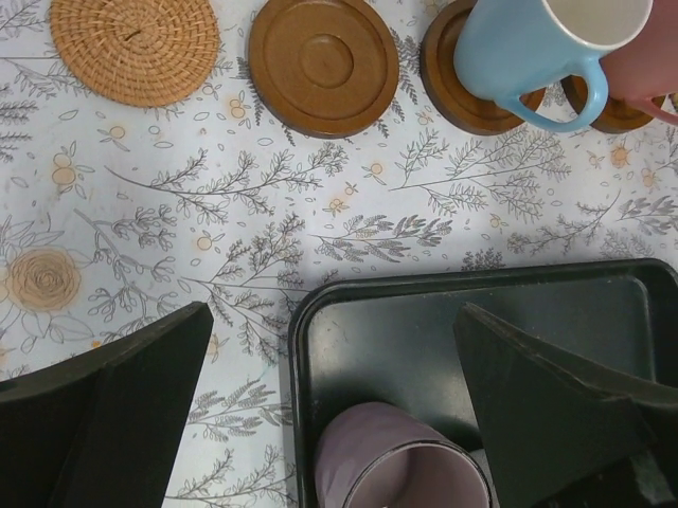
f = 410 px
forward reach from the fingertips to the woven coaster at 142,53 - 18.9 cm.
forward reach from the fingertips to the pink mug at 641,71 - 22.8 cm.
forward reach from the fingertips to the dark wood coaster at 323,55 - 22.0 cm.
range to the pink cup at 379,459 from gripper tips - 10.5 cm.
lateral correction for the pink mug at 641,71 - Right.
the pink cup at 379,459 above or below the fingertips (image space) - Below.
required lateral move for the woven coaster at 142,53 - Left.
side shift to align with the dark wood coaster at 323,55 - 0.8 cm left.
